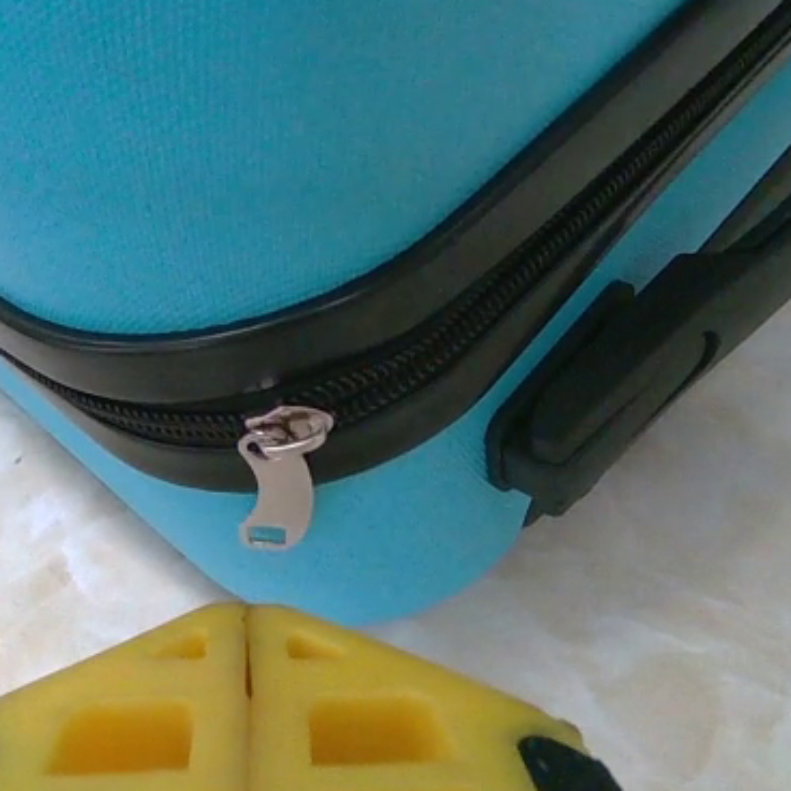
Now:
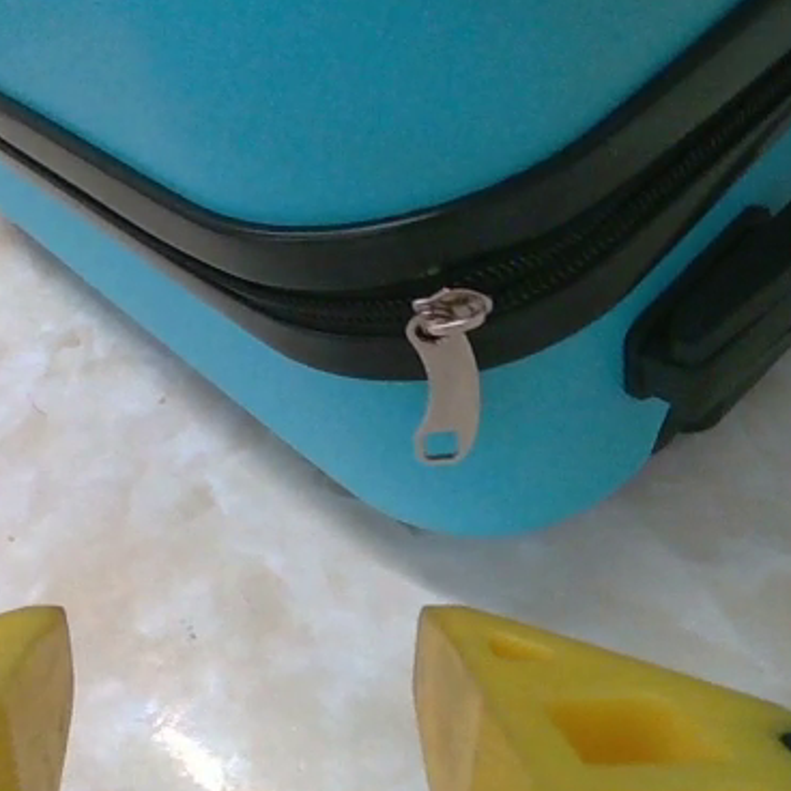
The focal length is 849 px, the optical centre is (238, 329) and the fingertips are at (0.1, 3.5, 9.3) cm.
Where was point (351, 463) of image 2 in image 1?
[202, 553]
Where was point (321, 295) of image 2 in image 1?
[143, 407]
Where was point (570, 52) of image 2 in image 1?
[408, 147]
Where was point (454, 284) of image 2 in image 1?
[291, 400]
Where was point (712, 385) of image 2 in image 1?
[574, 479]
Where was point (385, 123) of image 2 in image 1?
[198, 226]
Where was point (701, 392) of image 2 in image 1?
[563, 487]
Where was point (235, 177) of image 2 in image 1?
[44, 275]
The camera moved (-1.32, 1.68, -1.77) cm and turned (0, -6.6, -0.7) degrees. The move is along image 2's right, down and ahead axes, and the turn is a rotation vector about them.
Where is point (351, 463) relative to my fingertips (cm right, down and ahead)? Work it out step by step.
In image 1: (202, 553)
Lens distortion: small
Without the rotation = (202, 553) rotated by (0, 6.6, 0.7) degrees = (297, 553)
Disparity in y = 553 − 463 = 90 px
Pixels from centre = 553 − 329 = 224 px
Depth = (focal length × move down − pixels from centre × move ahead) / disparity = (849 × 1.68 − 224 × (-1.77)) / 90 = (1426.32 − (-396.48)) / 90 = 1822.8 / 90 = 20.3 cm
Right of the camera = (x − centre x) × depth / focal length = (351 − 238) × 20.3 / 849 = 2.7 cm
Down from the camera = (y − centre y) × depth / focal length = (463 − 329) × 20.3 / 849 = 3.2 cm
Offset = (right, down, depth) − fingertips = (2.7, 3.2, 20.3) − (0.1, 3.5, 9.3) = (2.6, -0.3, 11.0) cm
If I closed now, would that point be between the fingertips? no
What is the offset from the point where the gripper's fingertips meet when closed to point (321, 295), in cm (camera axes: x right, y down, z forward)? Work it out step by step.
In image 1: (143, 407)
Lens distortion: small
Without the rotation = (143, 407) rotated by (0, 6.6, 0.7) degrees = (240, 406)
Disparity in y = 406 − 295 = 111 px
Pixels from centre = 406 − 329 = 77 px
Depth = (focal length × move down − pixels from centre × move ahead) / disparity = (849 × 1.68 − 77 × (-1.77)) / 111 = (1426.32 − (-136.29)) / 111 = 1562.61 / 111 = 14.1 cm
Right of the camera = (x − centre x) × depth / focal length = (321 − 238) × 14.1 / 849 = 1.4 cm
Down from the camera = (y − centre y) × depth / focal length = (295 − 329) × 14.1 / 849 = -0.6 cm
Offset = (right, down, depth) − fingertips = (1.4, -0.6, 14.1) − (0.1, 3.5, 9.3) = (1.3, -4.1, 4.8) cm
If I closed now, would that point be between the fingertips? no
